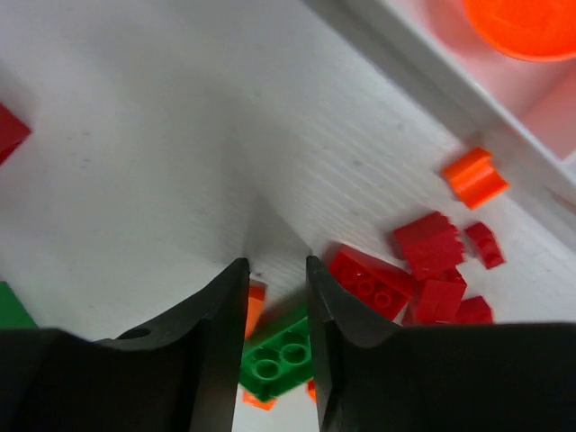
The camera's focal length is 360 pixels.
> How much approach distance remains between the fingertips and the orange lego at column 472, row 177 in m?
0.013
> how much distance between gripper fingers and the green brick at column 276, row 355
In m, please.
0.047
> Lateral offset direction of the orange lego at column 472, row 177 relative to the TCP: left or right?
right
